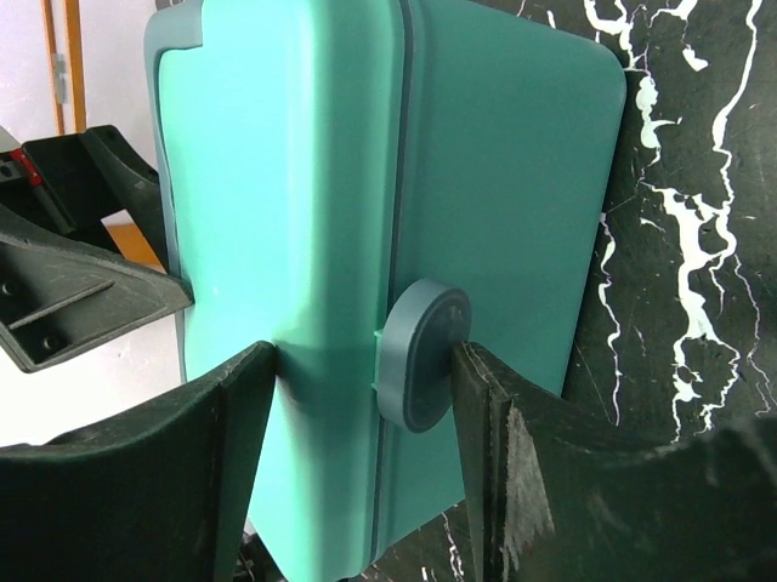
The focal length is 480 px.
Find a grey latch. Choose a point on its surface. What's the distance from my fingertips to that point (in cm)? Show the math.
Where the fingertips would meet: pixel (363, 349), depth ≈ 14.9 cm
Grey latch: pixel (430, 318), depth ≈ 12.8 cm
Forward = object depth - fingertip depth = 12.8 - 14.9 = -2.1 cm
Right of the fingertips ≈ 1.9 cm
Down from the fingertips ≈ -1.1 cm
Straight-line distance = √(forward² + right² + down²) = √((-2.1)² + 1.9² + (-1.1)²) = 3.0 cm
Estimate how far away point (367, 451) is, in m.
0.152
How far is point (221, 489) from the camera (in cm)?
9.3
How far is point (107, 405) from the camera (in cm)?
71.7
